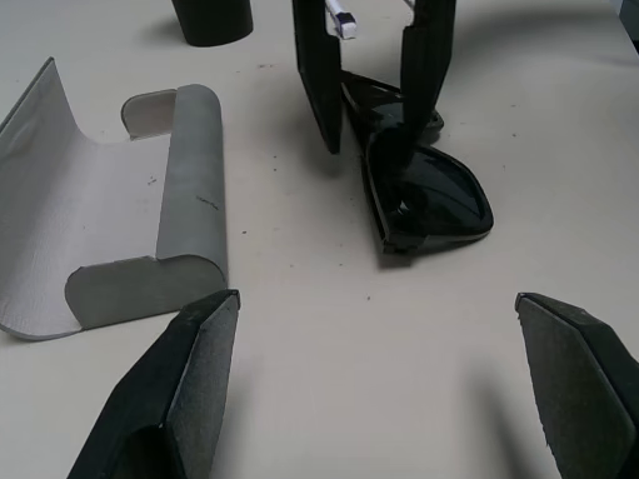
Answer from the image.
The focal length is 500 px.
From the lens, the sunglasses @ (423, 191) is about 20.4 centimeters away.
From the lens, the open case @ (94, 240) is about 22.1 centimeters away.
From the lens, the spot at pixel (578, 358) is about 8.9 centimeters away.
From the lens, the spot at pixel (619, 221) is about 19.0 centimeters away.
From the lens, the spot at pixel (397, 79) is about 32.2 centimeters away.
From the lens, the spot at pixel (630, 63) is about 29.4 centimeters away.
